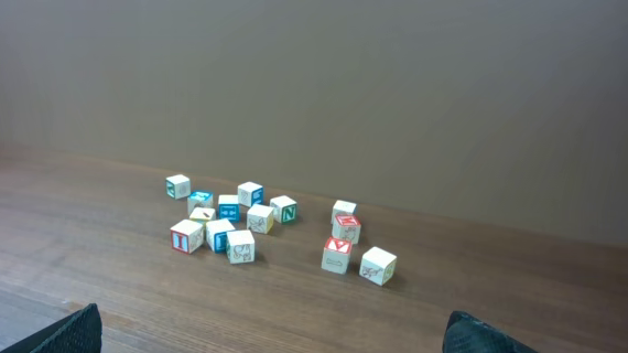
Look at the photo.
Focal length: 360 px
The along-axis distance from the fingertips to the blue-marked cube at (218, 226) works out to 0.337 m.
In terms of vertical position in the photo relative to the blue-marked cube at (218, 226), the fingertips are further down.
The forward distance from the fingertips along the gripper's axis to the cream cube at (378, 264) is 0.274 m.
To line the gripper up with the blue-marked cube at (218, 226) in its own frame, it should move 0.073 m to the left and 0.157 m down.
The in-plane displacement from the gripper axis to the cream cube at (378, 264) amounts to 0.120 m to the right and 0.171 m down.
